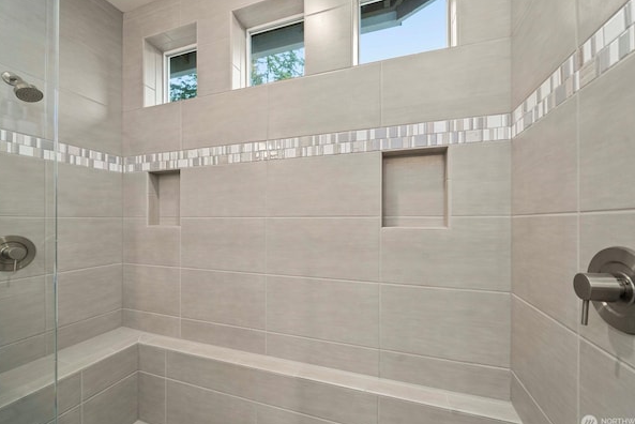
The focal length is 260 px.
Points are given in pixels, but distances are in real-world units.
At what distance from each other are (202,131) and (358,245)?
1.19 metres

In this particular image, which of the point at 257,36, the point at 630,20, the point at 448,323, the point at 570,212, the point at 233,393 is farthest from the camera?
the point at 257,36

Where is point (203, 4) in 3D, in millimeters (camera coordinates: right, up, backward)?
(-718, 1313, -1632)

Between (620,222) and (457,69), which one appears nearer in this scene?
(620,222)

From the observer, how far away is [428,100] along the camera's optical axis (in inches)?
46.8

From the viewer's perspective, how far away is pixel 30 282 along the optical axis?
86cm

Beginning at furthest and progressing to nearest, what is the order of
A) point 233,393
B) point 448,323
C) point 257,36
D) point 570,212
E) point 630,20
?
point 257,36 → point 233,393 → point 448,323 → point 570,212 → point 630,20

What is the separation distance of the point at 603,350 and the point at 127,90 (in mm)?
2662

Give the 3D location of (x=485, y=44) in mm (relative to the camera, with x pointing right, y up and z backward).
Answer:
(731, 728, -1115)

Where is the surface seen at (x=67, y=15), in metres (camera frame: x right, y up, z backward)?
(-1.53, 1.20, -1.58)

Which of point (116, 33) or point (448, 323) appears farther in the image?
point (116, 33)

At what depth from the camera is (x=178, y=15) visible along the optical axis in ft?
5.62

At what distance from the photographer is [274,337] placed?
4.65ft

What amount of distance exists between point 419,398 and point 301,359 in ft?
1.93

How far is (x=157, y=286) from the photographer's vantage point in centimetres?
171

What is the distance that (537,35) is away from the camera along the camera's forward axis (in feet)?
2.90

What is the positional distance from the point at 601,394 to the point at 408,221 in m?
0.80

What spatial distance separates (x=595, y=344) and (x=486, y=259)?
52 cm

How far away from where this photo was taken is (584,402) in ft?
2.06

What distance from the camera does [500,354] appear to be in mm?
1081

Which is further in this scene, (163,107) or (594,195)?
(163,107)

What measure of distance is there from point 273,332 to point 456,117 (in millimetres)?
1423

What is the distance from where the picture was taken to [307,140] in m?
1.38
